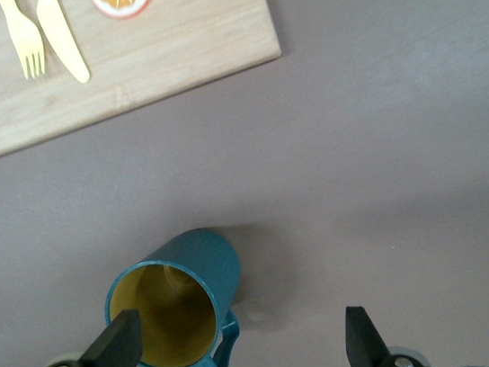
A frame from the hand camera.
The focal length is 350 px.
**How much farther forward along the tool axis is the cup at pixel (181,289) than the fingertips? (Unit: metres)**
0.158

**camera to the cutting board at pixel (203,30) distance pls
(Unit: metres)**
0.284

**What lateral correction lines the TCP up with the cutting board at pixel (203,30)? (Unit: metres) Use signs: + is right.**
-0.040

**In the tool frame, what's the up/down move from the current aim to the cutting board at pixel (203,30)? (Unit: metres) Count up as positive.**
0.173

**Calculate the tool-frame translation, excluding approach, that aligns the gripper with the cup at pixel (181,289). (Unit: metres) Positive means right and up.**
-0.068, -0.055

